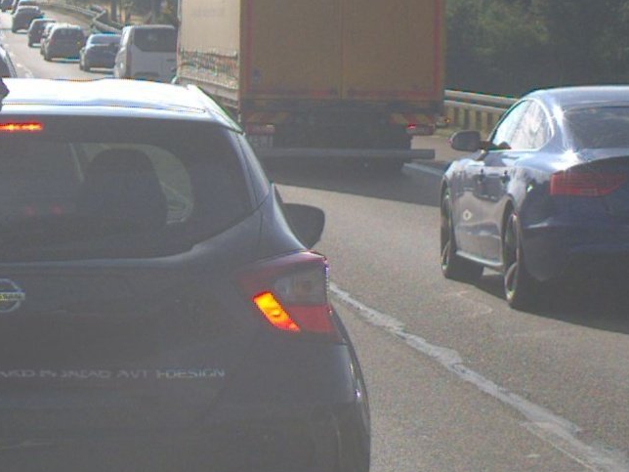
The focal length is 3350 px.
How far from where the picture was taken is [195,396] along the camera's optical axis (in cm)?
744

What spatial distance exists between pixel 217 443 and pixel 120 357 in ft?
1.00

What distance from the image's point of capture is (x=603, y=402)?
15.2 metres

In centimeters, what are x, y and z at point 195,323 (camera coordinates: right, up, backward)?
(-27, -20, -762)

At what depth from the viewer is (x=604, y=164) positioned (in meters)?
19.9

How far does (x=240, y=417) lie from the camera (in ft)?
24.7

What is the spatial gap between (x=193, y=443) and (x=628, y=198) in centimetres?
1250

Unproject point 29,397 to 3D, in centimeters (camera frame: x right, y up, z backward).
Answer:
(-64, -36, -757)

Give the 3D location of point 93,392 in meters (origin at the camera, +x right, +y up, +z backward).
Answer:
(-0.49, -0.35, -7.47)

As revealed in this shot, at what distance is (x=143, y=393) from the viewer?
755 cm

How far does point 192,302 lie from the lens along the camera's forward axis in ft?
24.8

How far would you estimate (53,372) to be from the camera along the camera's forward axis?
24.3 ft

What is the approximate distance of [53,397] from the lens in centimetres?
754

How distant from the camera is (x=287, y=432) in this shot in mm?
7539
